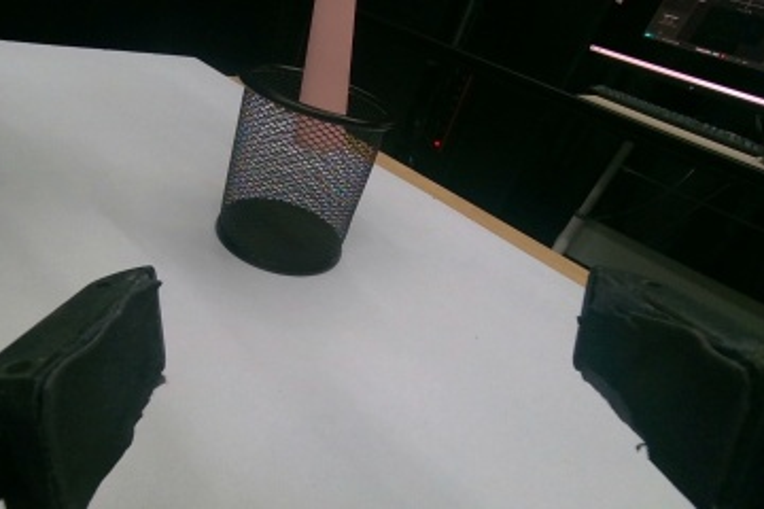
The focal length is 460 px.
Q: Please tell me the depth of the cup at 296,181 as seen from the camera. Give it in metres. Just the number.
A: 0.243
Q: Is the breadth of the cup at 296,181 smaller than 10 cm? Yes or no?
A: yes
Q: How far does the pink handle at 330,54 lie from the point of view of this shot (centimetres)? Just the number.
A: 23.2
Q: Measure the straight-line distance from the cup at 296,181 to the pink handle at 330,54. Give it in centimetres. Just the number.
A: 6.6
